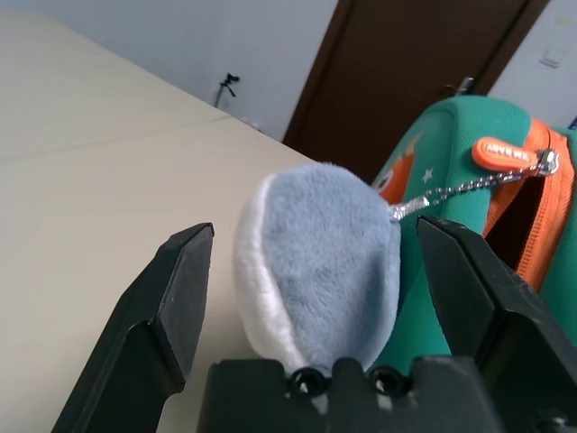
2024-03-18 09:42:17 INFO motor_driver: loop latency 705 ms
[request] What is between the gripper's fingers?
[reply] A grey and white plush charm
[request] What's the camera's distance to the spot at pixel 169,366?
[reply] 8.4 cm
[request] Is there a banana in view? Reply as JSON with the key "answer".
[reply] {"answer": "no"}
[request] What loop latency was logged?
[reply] 705 ms
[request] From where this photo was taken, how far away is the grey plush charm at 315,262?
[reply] 12.9 cm
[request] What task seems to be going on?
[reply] The gripper seems to be grasping a plush charm attached to a green and orange zippered pouch.
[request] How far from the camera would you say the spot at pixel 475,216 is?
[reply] 14.8 cm
